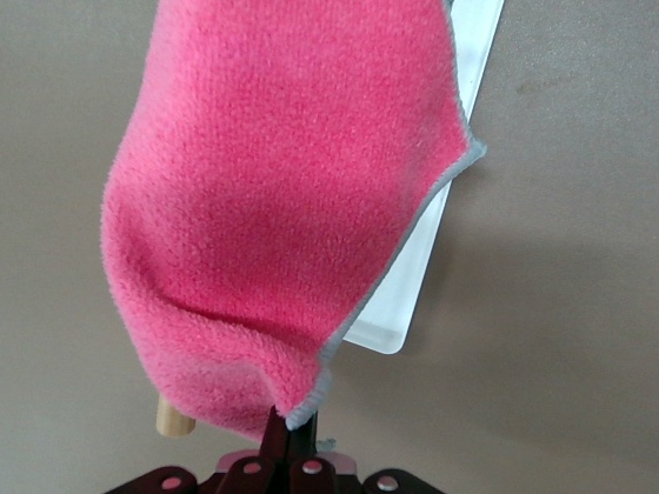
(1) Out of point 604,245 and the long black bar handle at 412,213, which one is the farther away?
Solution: Can't see any long black bar handle.
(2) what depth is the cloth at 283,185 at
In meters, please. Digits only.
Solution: 0.136
